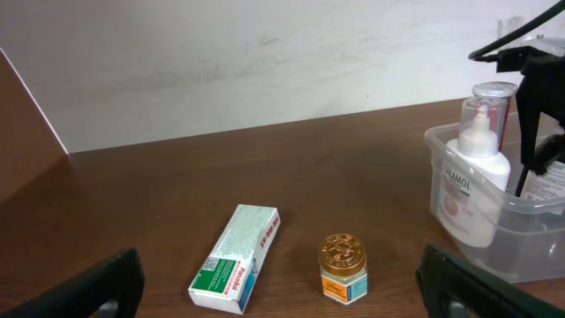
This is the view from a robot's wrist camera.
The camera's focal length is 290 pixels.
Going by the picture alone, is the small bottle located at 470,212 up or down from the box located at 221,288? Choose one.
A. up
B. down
A. up
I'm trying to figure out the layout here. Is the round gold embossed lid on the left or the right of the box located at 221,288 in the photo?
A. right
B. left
A. right
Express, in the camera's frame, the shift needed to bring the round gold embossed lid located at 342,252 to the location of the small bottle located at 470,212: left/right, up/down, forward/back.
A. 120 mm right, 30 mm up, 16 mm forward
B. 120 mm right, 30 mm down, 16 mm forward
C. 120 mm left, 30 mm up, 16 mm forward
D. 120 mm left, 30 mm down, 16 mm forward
A. 120 mm right, 30 mm up, 16 mm forward
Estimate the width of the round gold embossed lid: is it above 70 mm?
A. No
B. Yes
A. No
